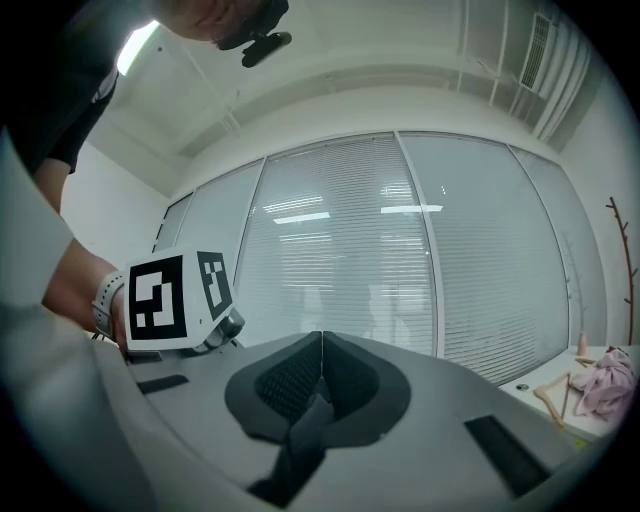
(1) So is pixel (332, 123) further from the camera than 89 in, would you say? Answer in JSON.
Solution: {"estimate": false}
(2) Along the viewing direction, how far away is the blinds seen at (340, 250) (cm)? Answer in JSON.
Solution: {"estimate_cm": 74.6}
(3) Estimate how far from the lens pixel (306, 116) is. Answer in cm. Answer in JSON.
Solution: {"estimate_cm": 125.9}
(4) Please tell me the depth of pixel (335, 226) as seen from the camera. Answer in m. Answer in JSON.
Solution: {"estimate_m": 0.793}
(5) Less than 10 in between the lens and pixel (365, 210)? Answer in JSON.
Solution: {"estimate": false}
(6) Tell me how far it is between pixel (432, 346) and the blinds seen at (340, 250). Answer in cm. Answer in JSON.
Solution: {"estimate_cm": 61.3}
